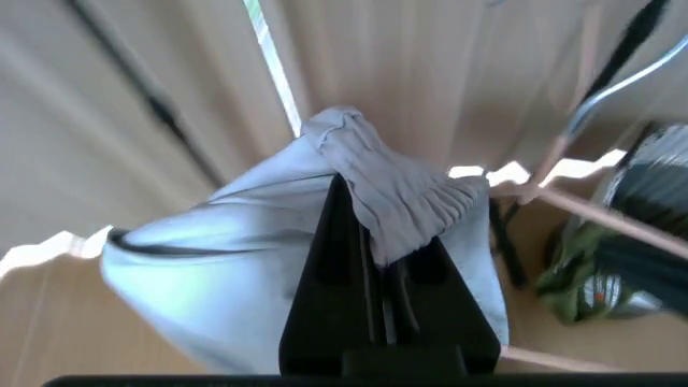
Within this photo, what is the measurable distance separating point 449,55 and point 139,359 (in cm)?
132.8

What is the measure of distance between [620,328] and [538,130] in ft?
2.058

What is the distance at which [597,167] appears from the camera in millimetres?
1250

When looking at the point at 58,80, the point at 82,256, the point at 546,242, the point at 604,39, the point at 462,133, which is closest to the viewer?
the point at 58,80

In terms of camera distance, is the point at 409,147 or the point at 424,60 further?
the point at 409,147

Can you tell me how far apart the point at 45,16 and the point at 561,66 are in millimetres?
1007

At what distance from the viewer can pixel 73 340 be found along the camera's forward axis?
4.091 ft

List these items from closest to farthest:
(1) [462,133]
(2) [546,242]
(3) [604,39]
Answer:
(3) [604,39] → (1) [462,133] → (2) [546,242]

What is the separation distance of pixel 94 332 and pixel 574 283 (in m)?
1.500

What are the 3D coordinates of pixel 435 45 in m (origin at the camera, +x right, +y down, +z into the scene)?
(0.190, -0.297, 0.713)

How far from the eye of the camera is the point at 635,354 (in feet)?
3.245

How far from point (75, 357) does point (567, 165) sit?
1.845 meters

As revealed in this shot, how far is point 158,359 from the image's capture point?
1.174 metres

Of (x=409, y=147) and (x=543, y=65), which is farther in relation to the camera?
(x=409, y=147)

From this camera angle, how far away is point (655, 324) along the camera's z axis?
40.10 inches

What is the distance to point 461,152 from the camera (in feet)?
3.533

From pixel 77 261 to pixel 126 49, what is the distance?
1.165 m

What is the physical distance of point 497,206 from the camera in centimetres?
123.9

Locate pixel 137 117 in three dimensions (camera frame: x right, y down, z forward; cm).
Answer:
(-45.2, -16.5, 77.4)

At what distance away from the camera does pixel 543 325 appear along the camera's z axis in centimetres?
105.3

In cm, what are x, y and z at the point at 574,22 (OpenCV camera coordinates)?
(46.9, -34.4, 70.9)

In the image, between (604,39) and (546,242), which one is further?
(546,242)

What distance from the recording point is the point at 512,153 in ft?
3.662
